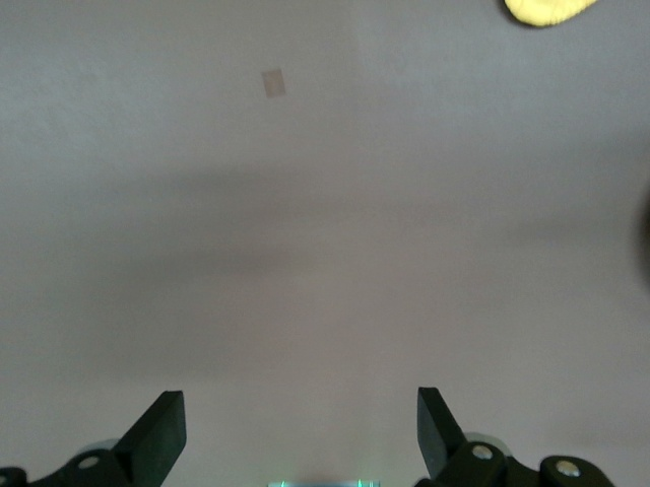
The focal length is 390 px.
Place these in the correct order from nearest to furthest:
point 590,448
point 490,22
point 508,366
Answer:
point 490,22 → point 508,366 → point 590,448

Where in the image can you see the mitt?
(548, 9)

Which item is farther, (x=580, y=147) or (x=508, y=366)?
(x=508, y=366)

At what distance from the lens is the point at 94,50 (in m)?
0.46

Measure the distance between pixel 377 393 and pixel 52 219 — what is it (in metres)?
0.53

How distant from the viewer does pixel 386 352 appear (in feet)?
1.90

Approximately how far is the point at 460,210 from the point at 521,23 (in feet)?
0.72

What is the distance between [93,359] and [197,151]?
37.1cm

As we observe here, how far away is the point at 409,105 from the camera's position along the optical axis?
18.37 inches

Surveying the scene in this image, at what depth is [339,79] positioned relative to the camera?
0.46 metres

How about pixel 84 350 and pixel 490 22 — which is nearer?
pixel 490 22

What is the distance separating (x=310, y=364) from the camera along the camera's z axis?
0.59 metres

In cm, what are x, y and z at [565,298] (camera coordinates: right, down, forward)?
(32.7, 7.0, 53.9)

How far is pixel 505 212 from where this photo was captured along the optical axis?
50.4 centimetres

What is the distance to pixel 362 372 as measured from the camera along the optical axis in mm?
592

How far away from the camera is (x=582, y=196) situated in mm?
492

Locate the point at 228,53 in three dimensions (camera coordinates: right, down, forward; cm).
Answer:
(-11.7, -22.7, 45.6)

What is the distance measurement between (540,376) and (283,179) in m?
0.47
